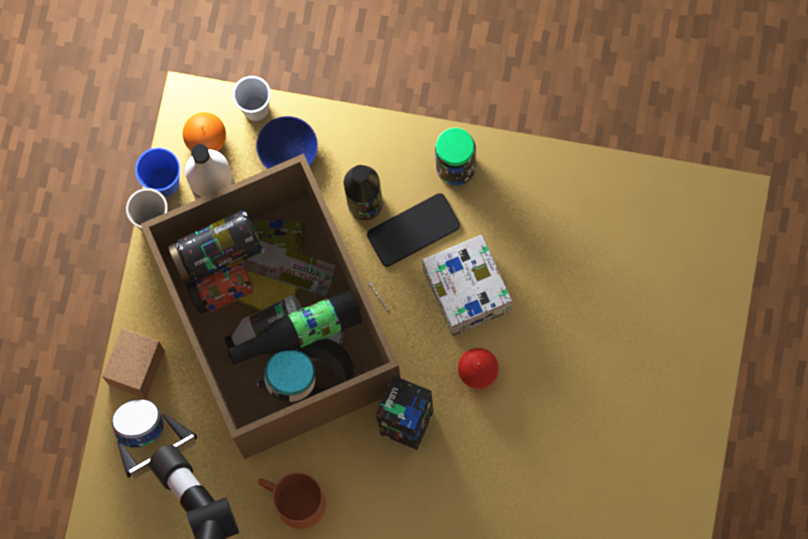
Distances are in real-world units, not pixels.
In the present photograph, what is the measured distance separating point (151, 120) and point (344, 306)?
107.1 cm

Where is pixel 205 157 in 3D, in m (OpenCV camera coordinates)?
(-0.329, -0.187, 4.072)

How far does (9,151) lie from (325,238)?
3.318 ft

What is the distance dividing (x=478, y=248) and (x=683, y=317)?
383mm

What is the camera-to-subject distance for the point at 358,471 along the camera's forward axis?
4.246 m

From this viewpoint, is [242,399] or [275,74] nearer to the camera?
[242,399]

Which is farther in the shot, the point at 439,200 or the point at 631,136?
the point at 631,136

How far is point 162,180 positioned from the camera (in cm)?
437.4

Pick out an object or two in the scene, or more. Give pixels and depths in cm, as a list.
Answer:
- cup (146,206): 432.8 cm
- phone (413,230): 433.5 cm

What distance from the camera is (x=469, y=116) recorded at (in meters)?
5.058

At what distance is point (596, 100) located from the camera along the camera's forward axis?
5.058 metres

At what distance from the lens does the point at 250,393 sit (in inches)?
168.52

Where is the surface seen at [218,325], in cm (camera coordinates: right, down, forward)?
(-32.6, 9.8, 431.0)

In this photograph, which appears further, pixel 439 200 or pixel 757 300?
pixel 757 300

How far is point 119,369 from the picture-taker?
4216mm

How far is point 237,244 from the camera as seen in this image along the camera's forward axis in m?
4.107

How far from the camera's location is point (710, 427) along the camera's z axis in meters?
4.246

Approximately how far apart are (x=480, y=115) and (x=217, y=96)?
81.2 cm
